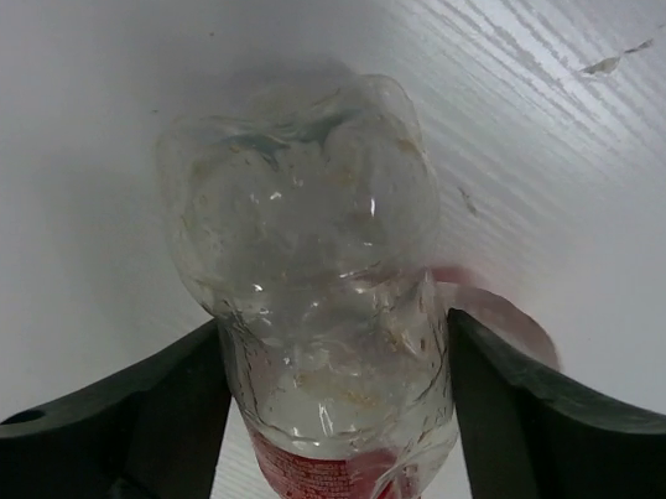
<question>What's the camera depth reading for the surface at (94, 207)? A rough figure will do. Say it as you would aloud.</question>
<answer>Sixteen centimetres</answer>
<question>Less than 30 centimetres from the camera: is that where the surface at (396, 308) is? (yes/no)</question>
<answer>Yes</answer>
<question>Is the surface at (609, 79) nearer to the point the photo was taken from than the surface at (113, 477)? (yes/no)</question>
<answer>No</answer>
<question>Out of the desk near (605, 180) and the surface at (99, 323), which one is the farther away?</question>
<answer>The surface at (99, 323)</answer>
<question>Camera-wise, the surface at (452, 269) or the surface at (239, 136), which is closer?</question>
<answer>The surface at (239, 136)</answer>
<question>How far apart, point to point, are the surface at (99, 323) and the desk near (605, 180)? A rough figure will do. Say it as you would aloud.</question>
<answer>Seventeen centimetres</answer>
